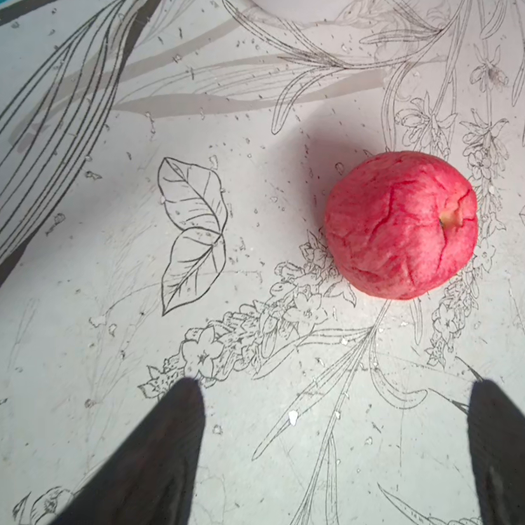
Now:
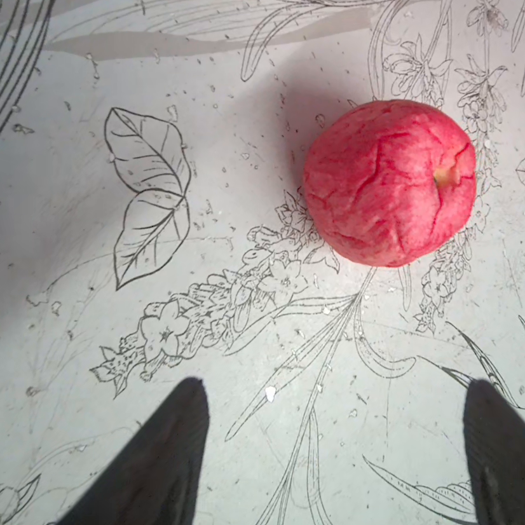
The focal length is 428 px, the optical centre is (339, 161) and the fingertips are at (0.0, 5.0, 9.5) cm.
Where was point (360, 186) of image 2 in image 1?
[375, 226]
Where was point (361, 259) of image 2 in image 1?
[376, 292]
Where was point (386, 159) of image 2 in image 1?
[398, 203]
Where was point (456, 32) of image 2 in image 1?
[460, 89]
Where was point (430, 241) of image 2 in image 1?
[437, 275]
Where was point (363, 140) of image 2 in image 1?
[377, 186]
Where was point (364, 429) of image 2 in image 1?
[379, 457]
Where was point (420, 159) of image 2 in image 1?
[427, 203]
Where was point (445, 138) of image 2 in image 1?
[449, 185]
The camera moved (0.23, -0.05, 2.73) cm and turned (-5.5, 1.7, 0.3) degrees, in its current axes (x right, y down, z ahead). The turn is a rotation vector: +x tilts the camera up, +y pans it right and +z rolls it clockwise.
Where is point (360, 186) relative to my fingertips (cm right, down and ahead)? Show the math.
Same point in image 1: (375, 226)
Lens distortion: small
Without the rotation = (375, 226) rotated by (5.5, -1.7, -0.3) degrees = (362, 184)
Parallax in x = 362 - 360 = 2 px, too small to triangulate
Depth: about 16.3 cm
Right of the camera = (x - centre x) * depth / focal length = (360 - 339) * 16.3 / 428 = 0.8 cm
Down from the camera = (y - centre y) * depth / focal length = (186 - 161) * 16.3 / 428 = 1.0 cm
From the fingertips = (right, down, depth) - fingertips = (0.8, 1.0, 16.3) - (0.0, 5.0, 9.5) = (0.8, -4.0, 6.8) cm
Between the fingers? no
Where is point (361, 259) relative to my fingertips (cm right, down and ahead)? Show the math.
Same point in image 1: (376, 292)
Lens distortion: small, but non-square pixels can throw off triangulation
Depth: about 17.8 cm
Right of the camera: about 0.9 cm
Down from the camera: about 3.8 cm
From the fingertips = (right, down, depth) - fingertips = (0.9, 3.8, 17.8) - (0.0, 5.0, 9.5) = (0.9, -1.2, 8.3) cm
Between the fingers? no
